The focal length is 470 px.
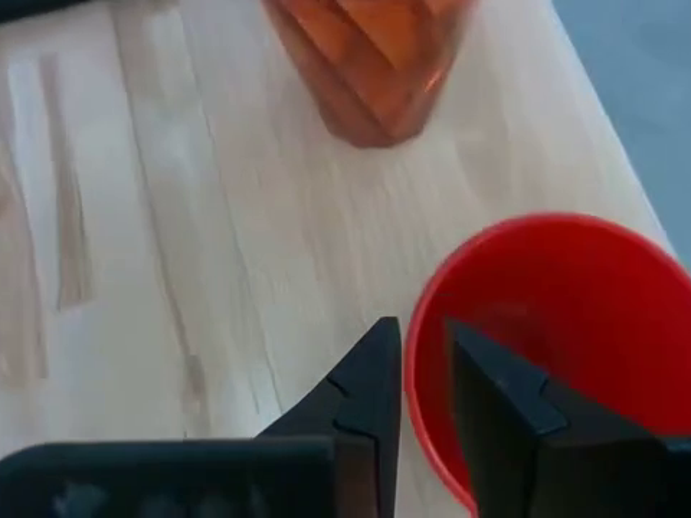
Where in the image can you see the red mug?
(577,346)

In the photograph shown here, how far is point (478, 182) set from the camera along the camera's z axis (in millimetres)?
230

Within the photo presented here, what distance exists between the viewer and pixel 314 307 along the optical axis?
0.729ft

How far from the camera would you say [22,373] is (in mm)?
382

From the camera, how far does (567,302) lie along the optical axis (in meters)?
0.161

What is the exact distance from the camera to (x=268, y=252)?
0.231m

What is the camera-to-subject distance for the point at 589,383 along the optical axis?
160 millimetres

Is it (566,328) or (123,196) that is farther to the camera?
(123,196)

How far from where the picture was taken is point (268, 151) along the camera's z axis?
0.244 metres

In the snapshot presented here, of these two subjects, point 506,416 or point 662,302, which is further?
point 662,302

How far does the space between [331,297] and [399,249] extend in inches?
1.54

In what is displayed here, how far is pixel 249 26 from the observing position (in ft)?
0.865

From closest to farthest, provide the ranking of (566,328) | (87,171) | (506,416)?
(506,416) < (566,328) < (87,171)

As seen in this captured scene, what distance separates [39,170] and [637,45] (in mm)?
1539

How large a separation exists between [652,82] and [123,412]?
1.525 m

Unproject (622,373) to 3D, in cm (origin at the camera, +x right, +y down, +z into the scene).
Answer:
(9.1, 3.8, 14.6)

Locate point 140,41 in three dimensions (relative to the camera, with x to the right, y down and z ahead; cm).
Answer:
(-18.8, -20.1, 44.9)

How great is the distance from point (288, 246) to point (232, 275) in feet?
0.555
